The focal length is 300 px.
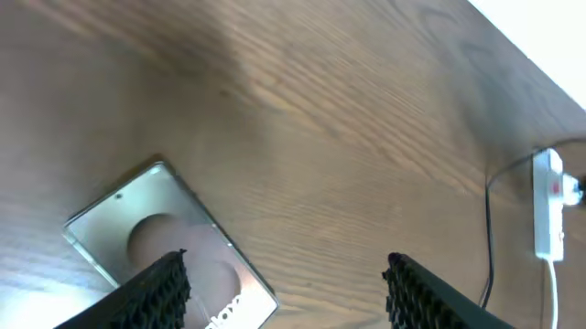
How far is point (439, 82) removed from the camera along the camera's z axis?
453 mm

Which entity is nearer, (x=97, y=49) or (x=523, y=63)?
(x=97, y=49)

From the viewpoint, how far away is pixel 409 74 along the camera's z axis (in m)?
0.419

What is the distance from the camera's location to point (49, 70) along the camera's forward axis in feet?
0.689

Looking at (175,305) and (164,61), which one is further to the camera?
(164,61)

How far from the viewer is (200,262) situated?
24.2 cm

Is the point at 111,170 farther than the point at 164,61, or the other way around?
the point at 164,61

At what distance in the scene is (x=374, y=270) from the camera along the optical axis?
1.114 ft

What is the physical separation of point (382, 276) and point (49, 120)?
0.344 meters

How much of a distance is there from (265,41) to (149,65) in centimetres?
11.7

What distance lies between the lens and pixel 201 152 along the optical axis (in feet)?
0.842

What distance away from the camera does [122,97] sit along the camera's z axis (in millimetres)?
231

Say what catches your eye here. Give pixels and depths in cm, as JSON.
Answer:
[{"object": "white power strip", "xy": [548, 219], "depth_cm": 53.7}]

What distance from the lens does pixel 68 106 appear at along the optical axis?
0.212 meters

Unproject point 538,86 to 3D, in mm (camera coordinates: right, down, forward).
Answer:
(534, -174, 646)

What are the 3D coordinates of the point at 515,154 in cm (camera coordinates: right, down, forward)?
(40.8, -1.9, 54.7)

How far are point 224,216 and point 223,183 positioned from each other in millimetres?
29

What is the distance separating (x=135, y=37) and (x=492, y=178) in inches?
21.31
